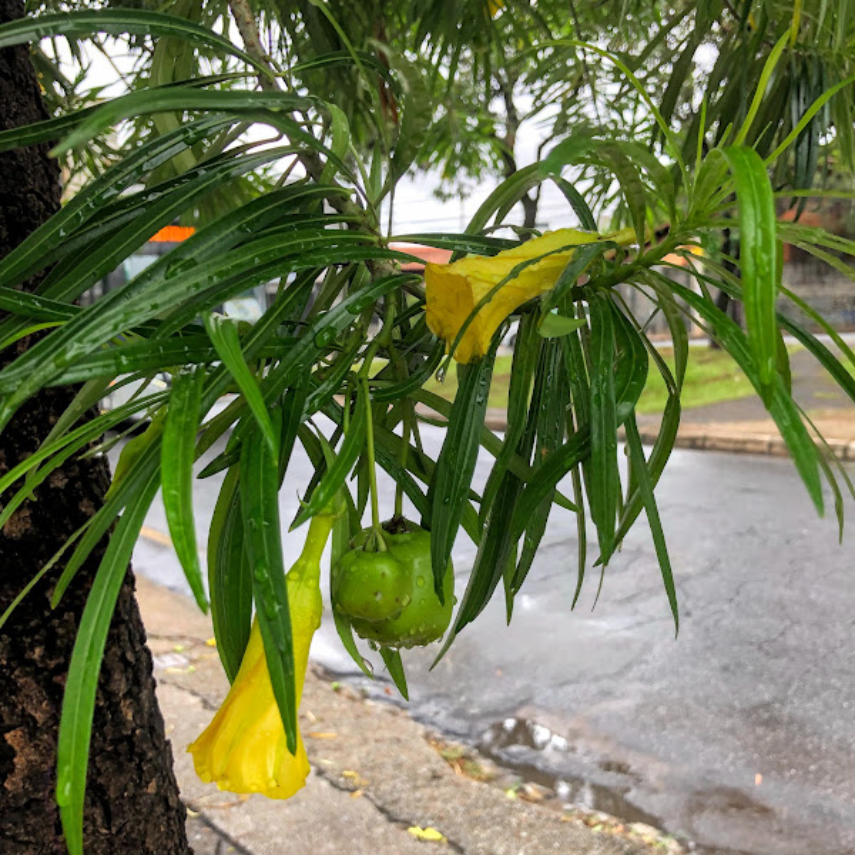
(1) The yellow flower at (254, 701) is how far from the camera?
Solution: 0.367 meters
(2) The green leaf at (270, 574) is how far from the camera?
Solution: 0.317 meters
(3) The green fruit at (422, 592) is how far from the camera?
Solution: 0.392 meters
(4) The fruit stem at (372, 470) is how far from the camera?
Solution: 0.369 meters
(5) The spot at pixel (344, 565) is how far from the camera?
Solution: 0.384 meters
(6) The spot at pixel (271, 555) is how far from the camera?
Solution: 0.318 meters
